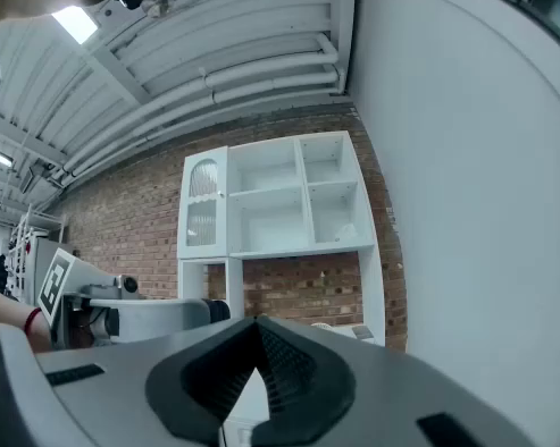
the surface at (218, 236) z distance from camera: 80 centimetres
the surface at (369, 184) z distance from camera: 113 centimetres
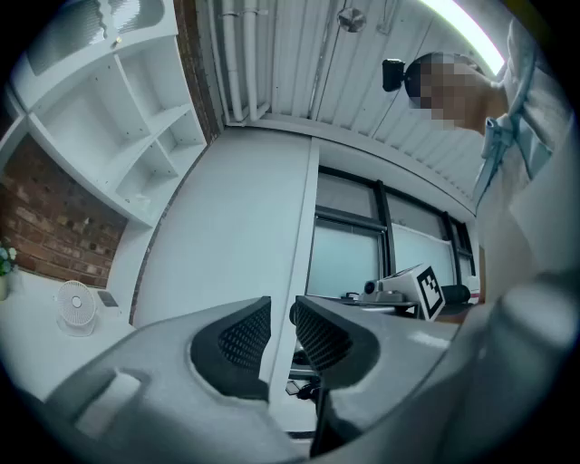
the surface at (241, 166) z distance from camera: 113 centimetres
the surface at (281, 223) z distance from camera: 96 centimetres
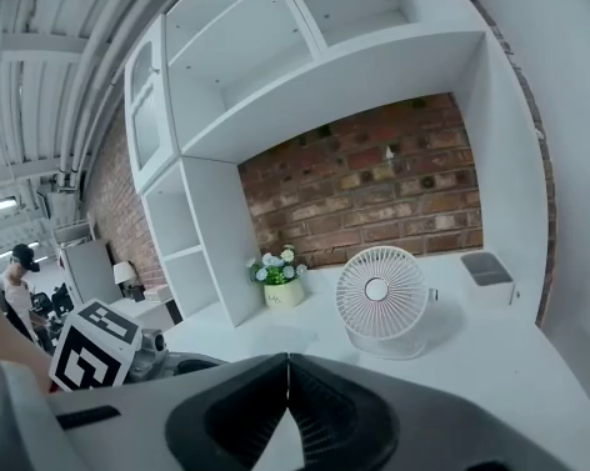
the surface at (223, 195) z distance from camera: 57 centimetres
the surface at (466, 225) z distance from camera: 45 centimetres
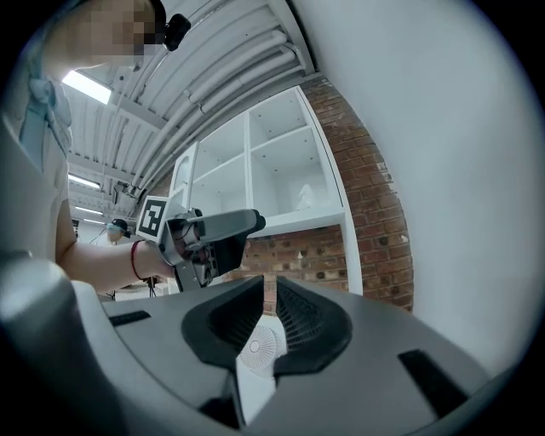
the surface at (264, 181) z distance from camera: 56 centimetres
the surface at (370, 179) z distance from camera: 53 centimetres
